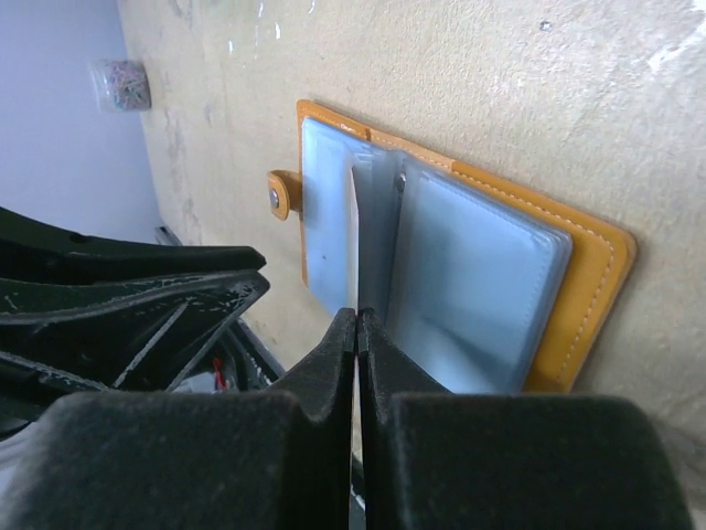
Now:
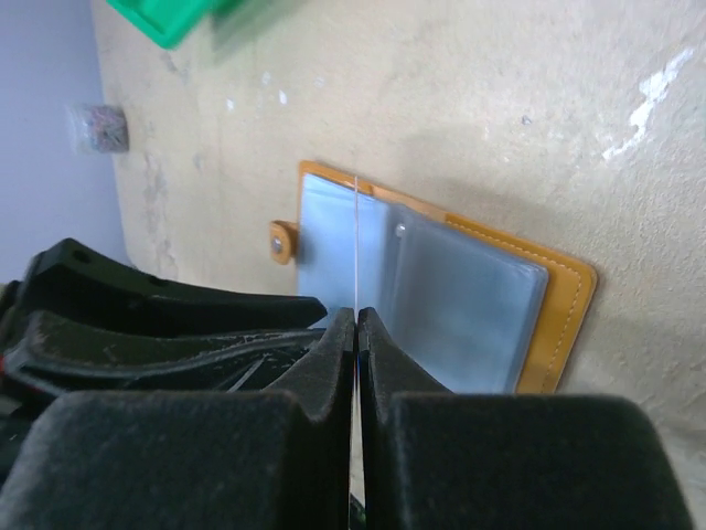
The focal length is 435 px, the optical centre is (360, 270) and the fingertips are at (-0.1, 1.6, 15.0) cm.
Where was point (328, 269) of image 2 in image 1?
[332, 225]
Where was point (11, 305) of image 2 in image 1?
out of view
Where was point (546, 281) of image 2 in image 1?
[569, 252]
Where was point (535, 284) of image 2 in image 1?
[555, 256]
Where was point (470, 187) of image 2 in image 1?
[477, 122]
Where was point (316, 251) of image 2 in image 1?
[319, 206]
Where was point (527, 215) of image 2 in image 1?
[546, 155]
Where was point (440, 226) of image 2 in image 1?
[445, 178]
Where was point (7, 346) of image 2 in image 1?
out of view
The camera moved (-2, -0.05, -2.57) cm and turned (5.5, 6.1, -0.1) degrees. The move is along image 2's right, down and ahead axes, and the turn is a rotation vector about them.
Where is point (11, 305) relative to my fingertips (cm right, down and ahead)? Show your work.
Match in image 1: out of view, so can't triangulate
Depth by eye: about 16.6 cm
Right of the camera: about -13.5 cm
Down from the camera: about 1.3 cm
Offset = (right, down, depth) - fingertips = (-13.5, 1.3, 16.6) - (-0.1, 1.6, 15.0) = (-13.4, -0.3, 1.6) cm
Would the fingertips close on that exact spot? no
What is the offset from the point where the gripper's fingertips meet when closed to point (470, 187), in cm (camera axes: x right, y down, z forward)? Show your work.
Match in image 1: (477, 122)
Lens distortion: small
Without the rotation = (477, 122) rotated by (-5.5, -6.1, 0.1) degrees = (426, 170)
Disparity in x = 426 - 470 = -44 px
Pixels from centre = 426 - 360 = 66 px
Depth = (focal length * move right - pixels from centre * move ahead) / disparity = (435 * (-2) - 66 * (-2.57)) / (-44) = (-870 - (-169.62)) / (-44) = -700.38 / (-44) = 15.9 cm
Right of the camera = (x - centre x) * depth / focal length = (470 - 360) * 15.9 / 435 = 4.0 cm
Down from the camera = (y - centre y) * depth / focal length = (187 - 270) * 15.9 / 435 = -3.0 cm
Offset = (right, down, depth) - fingertips = (4.0, -3.0, 15.9) - (-0.1, 1.6, 15.0) = (4.1, -4.6, 0.9) cm
Would the fingertips close on that exact spot? no
